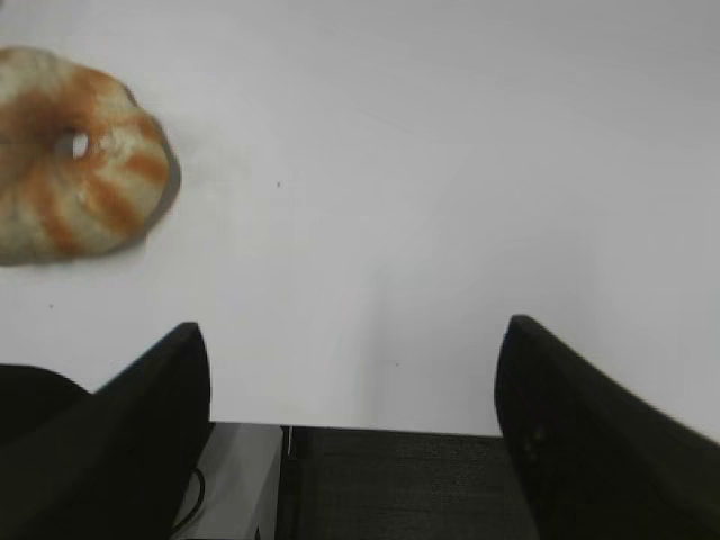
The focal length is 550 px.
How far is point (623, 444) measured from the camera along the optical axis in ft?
0.24

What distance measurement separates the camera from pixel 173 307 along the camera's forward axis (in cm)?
28.6

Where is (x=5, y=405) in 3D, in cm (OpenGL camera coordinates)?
(-18.3, -8.0, -28.4)

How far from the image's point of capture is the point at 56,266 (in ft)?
0.93

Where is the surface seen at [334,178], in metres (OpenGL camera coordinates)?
(-0.014, 0.037, -0.287)

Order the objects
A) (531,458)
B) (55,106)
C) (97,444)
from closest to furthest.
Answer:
(97,444) → (531,458) → (55,106)

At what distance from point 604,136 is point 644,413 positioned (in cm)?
23.8

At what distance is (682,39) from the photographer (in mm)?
290

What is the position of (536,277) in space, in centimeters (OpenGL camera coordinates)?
(9.1, -1.5, -29.1)

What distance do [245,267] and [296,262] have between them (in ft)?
0.09

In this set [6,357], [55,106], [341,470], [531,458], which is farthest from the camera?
[341,470]

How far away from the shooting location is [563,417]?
0.302 feet

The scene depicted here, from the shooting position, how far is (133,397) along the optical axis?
0.09 m

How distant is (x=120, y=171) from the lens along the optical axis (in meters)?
0.26

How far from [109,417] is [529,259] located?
24.4cm

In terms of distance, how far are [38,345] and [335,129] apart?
188mm

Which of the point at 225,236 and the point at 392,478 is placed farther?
the point at 392,478

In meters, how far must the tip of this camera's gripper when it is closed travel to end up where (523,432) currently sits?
0.04

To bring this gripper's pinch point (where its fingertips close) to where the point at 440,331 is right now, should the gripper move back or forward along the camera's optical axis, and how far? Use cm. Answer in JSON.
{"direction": "forward", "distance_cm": 16.8}

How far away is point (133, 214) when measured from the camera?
0.26m

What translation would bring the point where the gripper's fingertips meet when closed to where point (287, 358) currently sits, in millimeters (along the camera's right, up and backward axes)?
(-38, -31, -167)

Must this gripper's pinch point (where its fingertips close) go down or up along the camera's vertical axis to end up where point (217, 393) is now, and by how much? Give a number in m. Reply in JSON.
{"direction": "down", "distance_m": 0.049}

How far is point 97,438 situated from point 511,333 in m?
0.08

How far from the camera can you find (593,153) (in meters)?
0.29

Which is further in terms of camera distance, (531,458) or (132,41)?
(132,41)

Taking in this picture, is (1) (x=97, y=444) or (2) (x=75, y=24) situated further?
(2) (x=75, y=24)

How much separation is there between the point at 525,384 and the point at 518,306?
191 millimetres
